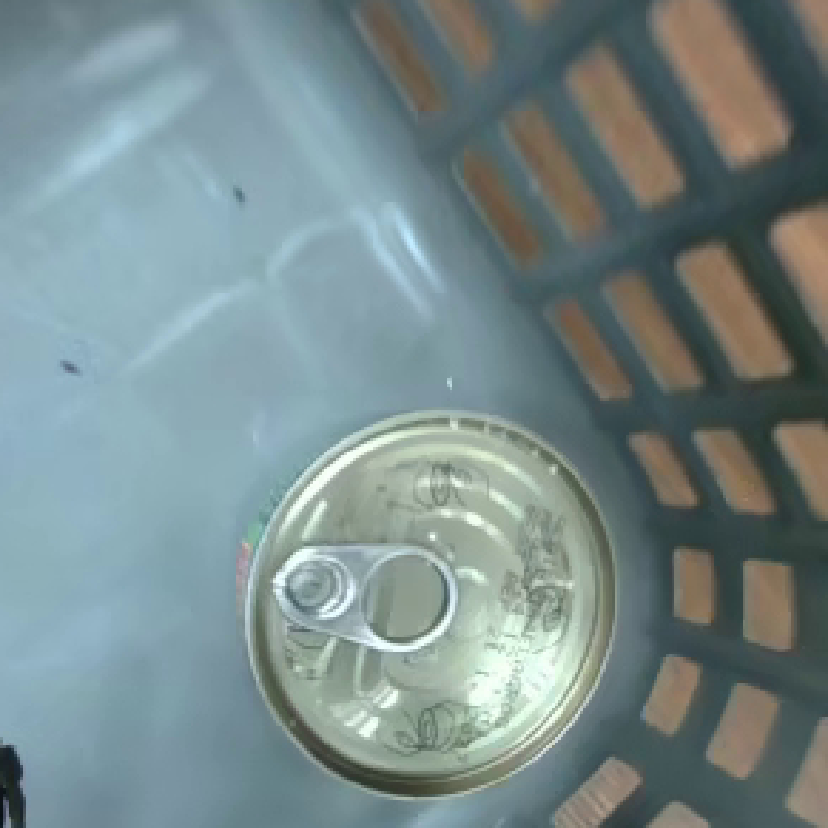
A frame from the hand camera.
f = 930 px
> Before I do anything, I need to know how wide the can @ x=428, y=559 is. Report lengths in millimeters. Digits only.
82
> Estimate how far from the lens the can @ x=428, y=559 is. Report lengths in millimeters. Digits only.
211
